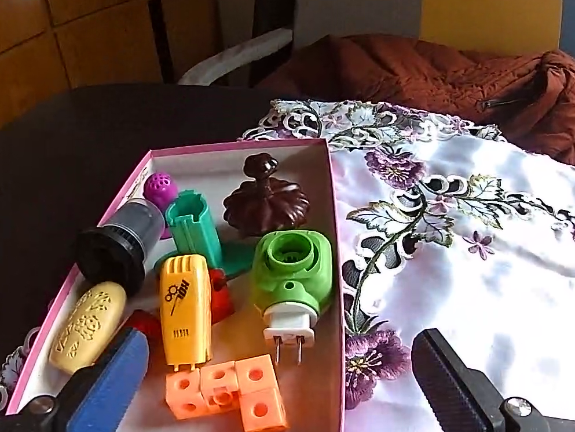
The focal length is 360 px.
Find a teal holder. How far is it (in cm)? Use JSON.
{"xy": [195, 228], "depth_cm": 21.9}
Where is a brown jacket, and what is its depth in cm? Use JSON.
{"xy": [456, 80], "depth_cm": 61.2}
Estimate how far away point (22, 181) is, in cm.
41.3
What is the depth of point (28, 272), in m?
0.278
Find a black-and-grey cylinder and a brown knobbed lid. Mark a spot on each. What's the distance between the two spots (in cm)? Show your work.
Black-and-grey cylinder: at (114, 251), depth: about 22.5 cm
Brown knobbed lid: at (264, 199), depth: about 25.7 cm
Gap across the image: about 10.9 cm
Depth gap = 25.7 - 22.5 = 3.2 cm
Total distance = sqrt(gap across the image^2 + depth gap^2) = sqrt(10.9^2 + 3.2^2) = 11.4 cm
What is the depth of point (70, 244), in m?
0.302
